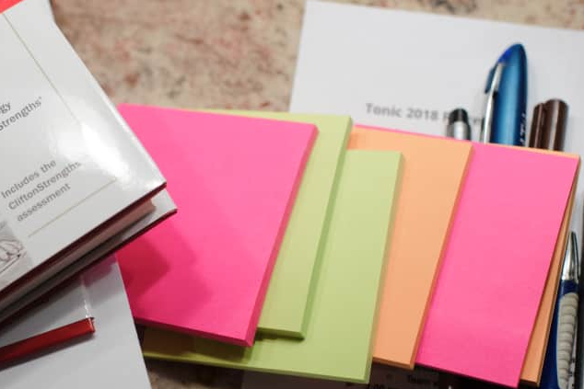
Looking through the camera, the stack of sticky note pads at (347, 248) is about 0.315 metres away.
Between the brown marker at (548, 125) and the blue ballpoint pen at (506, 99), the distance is 0.018 metres.
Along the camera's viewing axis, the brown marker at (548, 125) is 0.344 metres out.
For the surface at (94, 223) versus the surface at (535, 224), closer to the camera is the surface at (94, 223).
